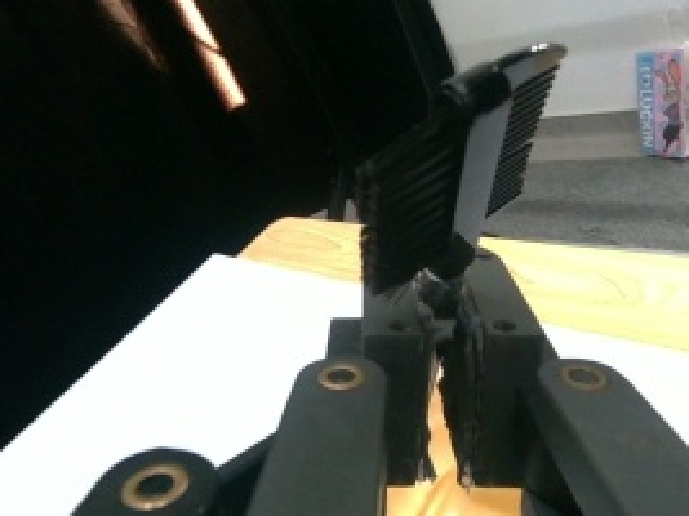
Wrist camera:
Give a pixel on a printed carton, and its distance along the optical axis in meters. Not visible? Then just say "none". <667, 99>, 1.28 m
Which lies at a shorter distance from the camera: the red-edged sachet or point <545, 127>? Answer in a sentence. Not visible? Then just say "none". none
